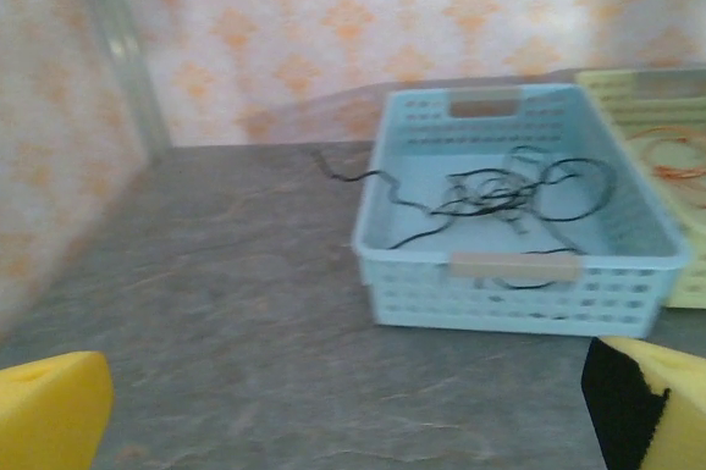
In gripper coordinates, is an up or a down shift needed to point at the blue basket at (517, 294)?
down
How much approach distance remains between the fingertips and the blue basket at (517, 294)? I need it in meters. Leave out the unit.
0.191
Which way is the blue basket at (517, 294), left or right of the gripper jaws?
right
